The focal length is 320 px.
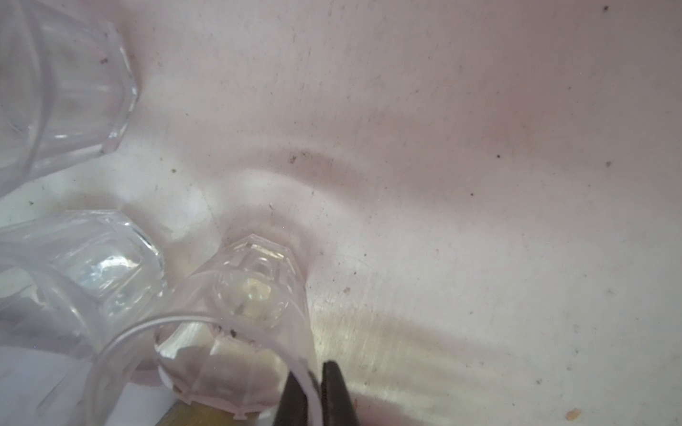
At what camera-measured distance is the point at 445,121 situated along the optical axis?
0.447 feet

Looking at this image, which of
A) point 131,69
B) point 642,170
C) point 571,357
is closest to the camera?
point 131,69

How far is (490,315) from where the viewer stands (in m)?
0.162

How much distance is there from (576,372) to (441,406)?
0.066 m

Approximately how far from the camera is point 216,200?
139 mm

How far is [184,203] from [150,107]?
40 millimetres

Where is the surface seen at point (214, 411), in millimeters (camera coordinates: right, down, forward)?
(-60, 88, 151)

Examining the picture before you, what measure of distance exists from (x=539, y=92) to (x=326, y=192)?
0.307ft

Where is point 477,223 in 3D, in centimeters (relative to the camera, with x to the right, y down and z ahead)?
(5.9, 0.4, 14.9)

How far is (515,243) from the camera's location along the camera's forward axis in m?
0.153

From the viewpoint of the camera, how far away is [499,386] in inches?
6.84

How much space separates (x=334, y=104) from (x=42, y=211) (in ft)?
0.461

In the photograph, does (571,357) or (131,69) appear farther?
(571,357)

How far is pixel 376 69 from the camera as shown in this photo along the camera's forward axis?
0.423 ft

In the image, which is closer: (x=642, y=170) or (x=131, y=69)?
(x=131, y=69)

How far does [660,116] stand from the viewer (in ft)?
0.464

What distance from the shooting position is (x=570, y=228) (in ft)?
0.499
